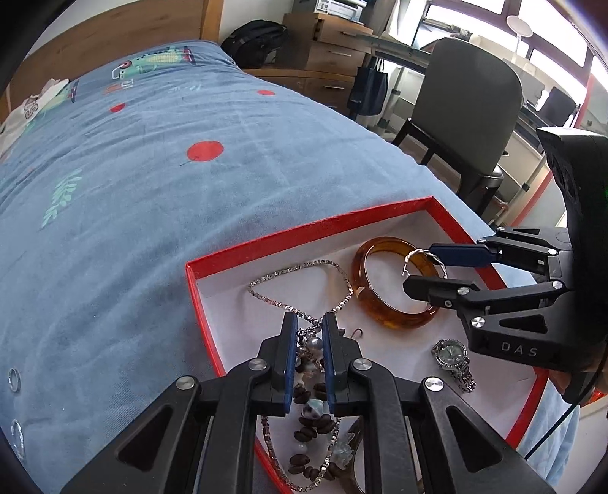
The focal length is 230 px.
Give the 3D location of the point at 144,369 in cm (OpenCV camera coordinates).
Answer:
(-9.2, 6.2, 9.6)

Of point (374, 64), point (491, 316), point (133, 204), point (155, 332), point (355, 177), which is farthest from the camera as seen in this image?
point (374, 64)

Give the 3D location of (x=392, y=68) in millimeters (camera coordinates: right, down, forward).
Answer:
(571, -1309, 1134)

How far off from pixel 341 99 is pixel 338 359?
5.727ft

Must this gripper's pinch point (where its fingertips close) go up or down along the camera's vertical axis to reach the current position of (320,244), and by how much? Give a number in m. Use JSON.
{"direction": "up", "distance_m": 0.044}

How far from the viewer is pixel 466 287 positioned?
0.112 meters

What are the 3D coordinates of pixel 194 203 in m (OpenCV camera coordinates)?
(-0.095, -0.046, 0.175)

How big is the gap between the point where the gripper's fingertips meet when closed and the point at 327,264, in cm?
4.9

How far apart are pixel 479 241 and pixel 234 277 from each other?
17.5cm

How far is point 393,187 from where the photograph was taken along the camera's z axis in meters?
0.237

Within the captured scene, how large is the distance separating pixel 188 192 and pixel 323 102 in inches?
60.30

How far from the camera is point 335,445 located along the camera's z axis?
0.305 feet

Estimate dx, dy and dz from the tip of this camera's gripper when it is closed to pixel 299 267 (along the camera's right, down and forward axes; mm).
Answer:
(-6, -29, 30)

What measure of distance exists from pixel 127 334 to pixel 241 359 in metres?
0.073

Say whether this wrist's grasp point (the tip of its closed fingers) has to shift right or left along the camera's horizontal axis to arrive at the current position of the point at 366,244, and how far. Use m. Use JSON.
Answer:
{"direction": "right", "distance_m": 0.042}

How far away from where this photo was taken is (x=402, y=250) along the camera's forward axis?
0.180 meters

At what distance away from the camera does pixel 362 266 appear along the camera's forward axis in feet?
0.516

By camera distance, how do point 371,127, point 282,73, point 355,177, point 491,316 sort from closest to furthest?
1. point 491,316
2. point 355,177
3. point 282,73
4. point 371,127

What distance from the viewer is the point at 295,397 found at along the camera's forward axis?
0.345 ft

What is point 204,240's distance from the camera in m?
0.154

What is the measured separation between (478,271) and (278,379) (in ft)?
0.593

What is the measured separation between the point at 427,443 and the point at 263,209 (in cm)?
17.8

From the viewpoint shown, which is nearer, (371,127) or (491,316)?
(491,316)

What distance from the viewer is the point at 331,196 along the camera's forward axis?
0.671 ft

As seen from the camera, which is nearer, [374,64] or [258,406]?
[258,406]

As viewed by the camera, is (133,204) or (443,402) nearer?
(443,402)

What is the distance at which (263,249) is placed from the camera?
133 millimetres
